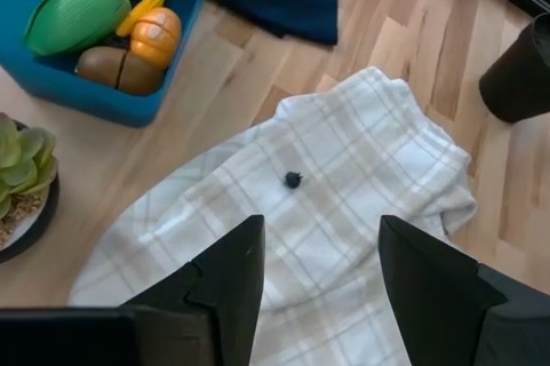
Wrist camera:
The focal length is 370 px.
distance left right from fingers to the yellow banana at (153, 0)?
For the yellow banana at (153, 0): 14.9cm left.
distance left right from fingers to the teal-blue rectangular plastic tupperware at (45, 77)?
For the teal-blue rectangular plastic tupperware at (45, 77): 18.5cm left.
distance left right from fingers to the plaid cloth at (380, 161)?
For the plaid cloth at (380, 161): 7.7cm right.
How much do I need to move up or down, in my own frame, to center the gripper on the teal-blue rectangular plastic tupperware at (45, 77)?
That's 2.9cm up, gripper frame.
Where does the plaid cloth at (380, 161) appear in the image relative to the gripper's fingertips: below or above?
The plaid cloth at (380, 161) appears above the gripper's fingertips in the image.
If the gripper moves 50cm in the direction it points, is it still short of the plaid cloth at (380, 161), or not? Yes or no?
No
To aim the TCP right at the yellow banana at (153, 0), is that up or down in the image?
Go up to aim at the yellow banana at (153, 0).
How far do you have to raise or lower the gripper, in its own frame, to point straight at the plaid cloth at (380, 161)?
The TCP, moving up or down in the gripper's frame to center on the plaid cloth at (380, 161), needs to go 6.7cm down.
